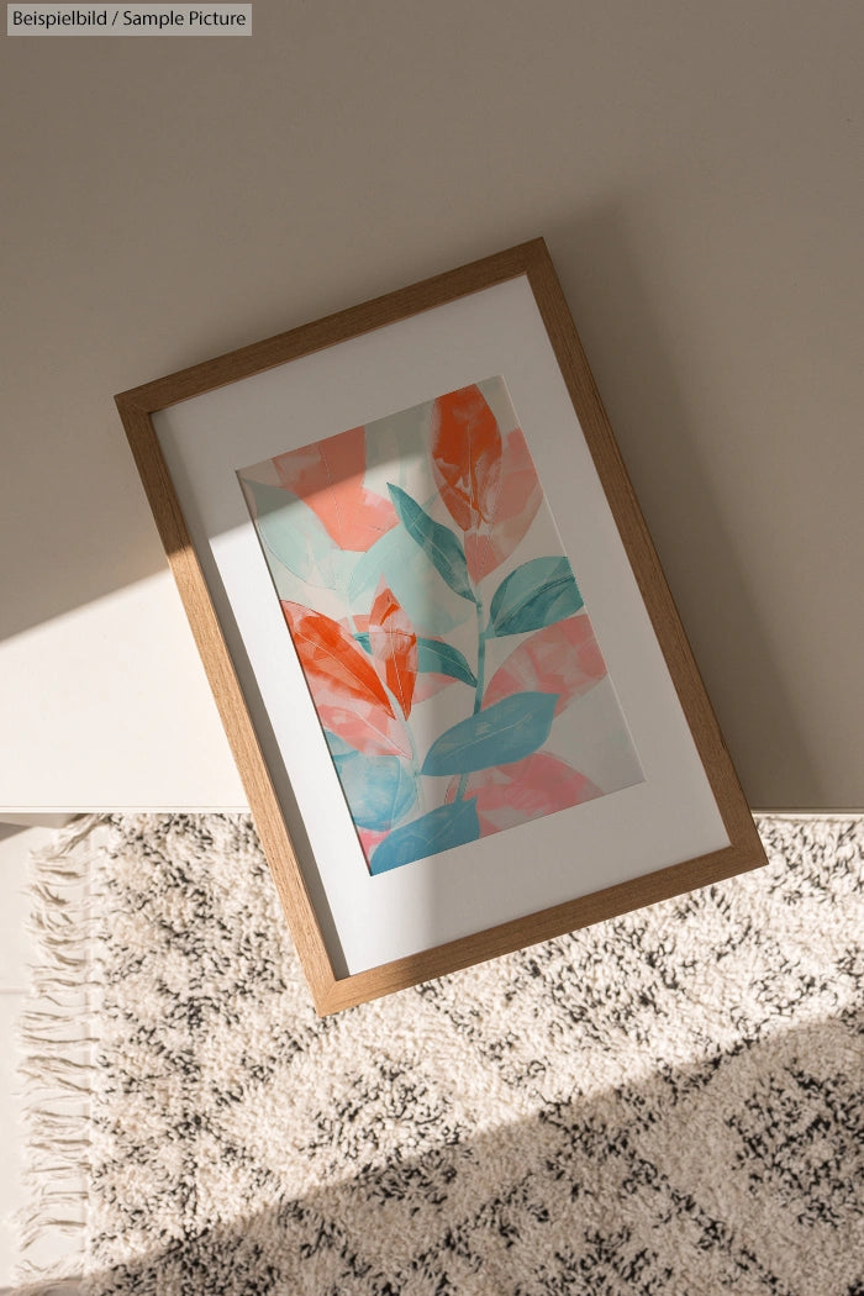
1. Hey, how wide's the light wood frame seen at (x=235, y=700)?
31.4 cm
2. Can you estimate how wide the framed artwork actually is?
31.6 cm
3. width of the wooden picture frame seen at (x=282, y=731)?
31.6 cm
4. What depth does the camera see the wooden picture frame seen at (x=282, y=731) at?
86.5 cm
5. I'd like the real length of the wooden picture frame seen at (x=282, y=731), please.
45.1 cm
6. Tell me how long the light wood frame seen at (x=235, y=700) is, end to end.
44.8 cm
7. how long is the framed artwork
45.1 cm
